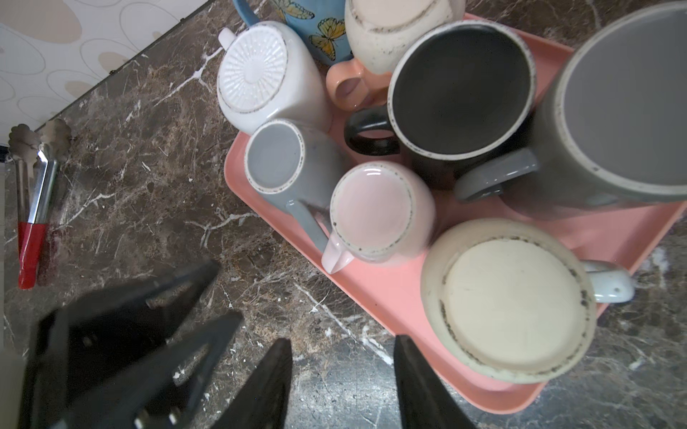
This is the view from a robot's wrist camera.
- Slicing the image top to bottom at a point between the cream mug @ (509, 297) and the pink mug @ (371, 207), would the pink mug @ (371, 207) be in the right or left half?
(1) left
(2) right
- 1
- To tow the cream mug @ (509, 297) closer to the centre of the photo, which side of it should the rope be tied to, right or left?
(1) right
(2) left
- 2
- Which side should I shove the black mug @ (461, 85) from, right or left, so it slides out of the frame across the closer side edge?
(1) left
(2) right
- 1
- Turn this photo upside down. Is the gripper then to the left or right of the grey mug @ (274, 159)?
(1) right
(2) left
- 2
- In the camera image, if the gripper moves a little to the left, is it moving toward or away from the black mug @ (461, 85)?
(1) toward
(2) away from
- 2
